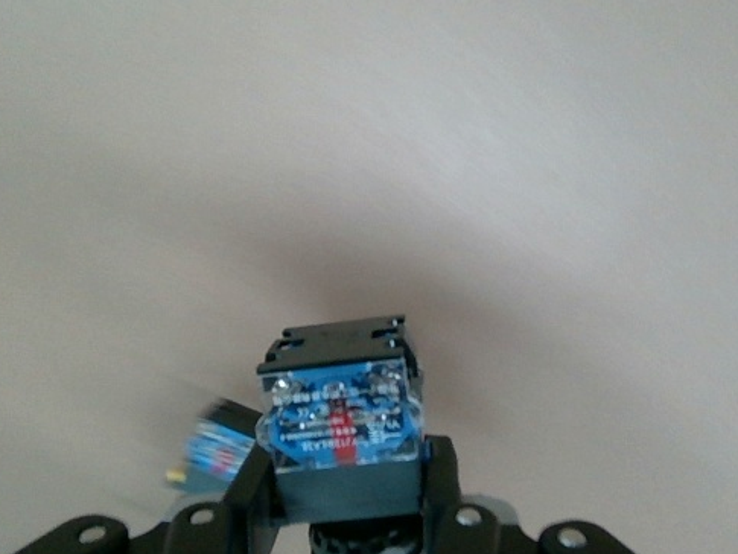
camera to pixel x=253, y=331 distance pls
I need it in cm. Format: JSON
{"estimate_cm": 29}
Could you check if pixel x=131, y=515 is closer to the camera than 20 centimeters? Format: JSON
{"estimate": false}
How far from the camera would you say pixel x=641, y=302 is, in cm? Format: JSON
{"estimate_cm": 27}
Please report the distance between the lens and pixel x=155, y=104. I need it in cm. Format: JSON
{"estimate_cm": 28}
